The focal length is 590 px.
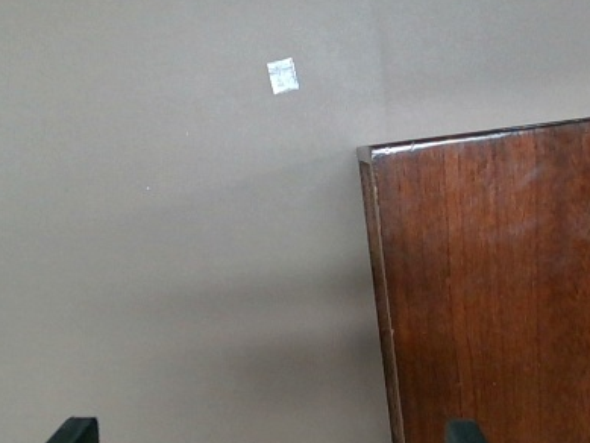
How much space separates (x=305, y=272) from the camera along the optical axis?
0.56 m

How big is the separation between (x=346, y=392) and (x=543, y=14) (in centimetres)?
40.1

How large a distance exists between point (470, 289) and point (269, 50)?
30.6cm

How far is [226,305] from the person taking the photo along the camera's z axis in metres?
0.57

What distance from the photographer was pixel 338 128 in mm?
548

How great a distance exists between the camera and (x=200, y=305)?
1.881 ft

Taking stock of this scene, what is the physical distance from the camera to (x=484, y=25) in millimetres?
531

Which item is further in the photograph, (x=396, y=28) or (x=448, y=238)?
(x=396, y=28)

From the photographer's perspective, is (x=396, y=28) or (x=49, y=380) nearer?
(x=396, y=28)

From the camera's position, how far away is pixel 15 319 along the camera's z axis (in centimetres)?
58.5

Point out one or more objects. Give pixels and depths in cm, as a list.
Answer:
- box (580, 333): 34.9 cm

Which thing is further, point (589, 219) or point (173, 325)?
point (173, 325)

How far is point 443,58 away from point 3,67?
0.41m

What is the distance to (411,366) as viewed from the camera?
356mm

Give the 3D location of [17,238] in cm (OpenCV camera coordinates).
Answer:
(-26.9, 1.7, 57.6)

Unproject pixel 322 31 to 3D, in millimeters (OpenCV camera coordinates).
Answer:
(25, -175, 539)

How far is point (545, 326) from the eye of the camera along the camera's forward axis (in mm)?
350

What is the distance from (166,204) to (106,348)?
155 mm
